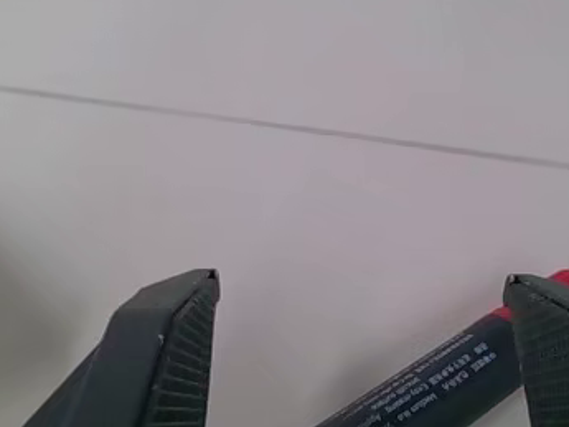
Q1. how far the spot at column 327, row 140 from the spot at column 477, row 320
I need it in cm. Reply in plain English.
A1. A straight line from the spot at column 327, row 140 to the spot at column 477, row 320 would be 8.2 centimetres long.

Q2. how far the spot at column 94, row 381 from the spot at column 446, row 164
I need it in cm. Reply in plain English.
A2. A straight line from the spot at column 94, row 381 to the spot at column 446, row 164 would be 15.9 centimetres long.

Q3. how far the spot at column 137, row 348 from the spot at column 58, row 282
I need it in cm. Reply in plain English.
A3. A straight line from the spot at column 137, row 348 to the spot at column 58, row 282 would be 10.5 centimetres long.

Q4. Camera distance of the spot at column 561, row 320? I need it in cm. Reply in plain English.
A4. Seen from the camera, the spot at column 561, row 320 lies at a depth of 8.0 centimetres.

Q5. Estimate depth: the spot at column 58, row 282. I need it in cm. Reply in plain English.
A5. The spot at column 58, row 282 appears at a camera distance of 16.6 centimetres.

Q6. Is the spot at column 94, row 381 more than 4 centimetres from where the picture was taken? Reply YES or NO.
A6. YES

